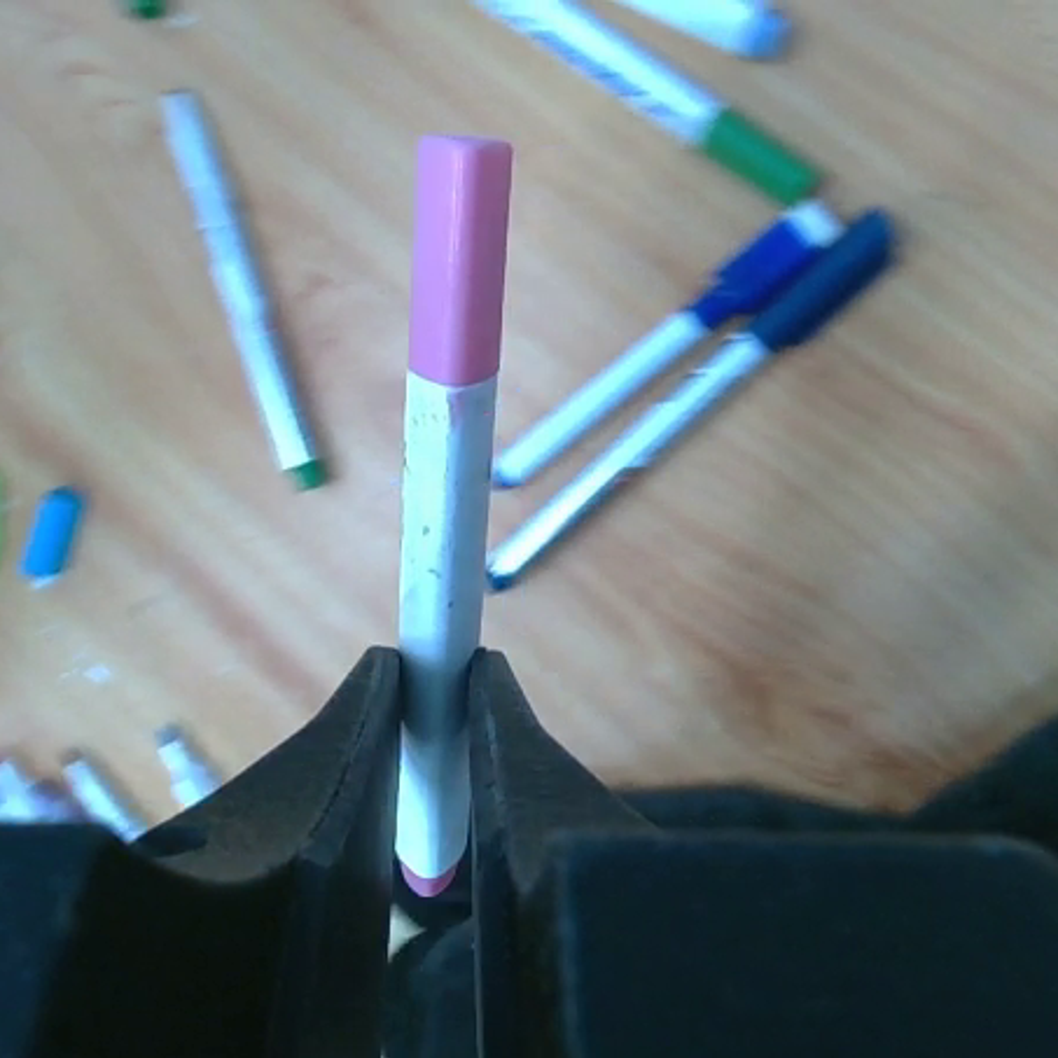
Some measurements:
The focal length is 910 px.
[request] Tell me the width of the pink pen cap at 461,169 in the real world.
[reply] 1.1 cm
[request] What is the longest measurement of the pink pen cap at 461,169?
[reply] 3.0 cm
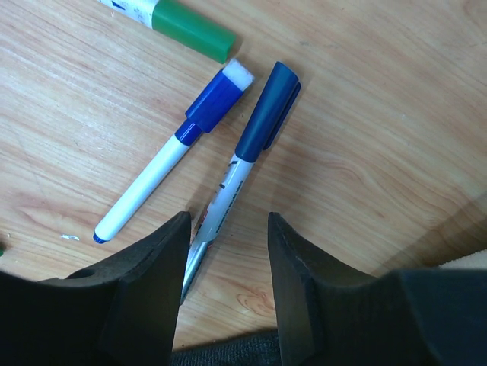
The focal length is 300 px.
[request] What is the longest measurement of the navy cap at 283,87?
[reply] 4.1 cm
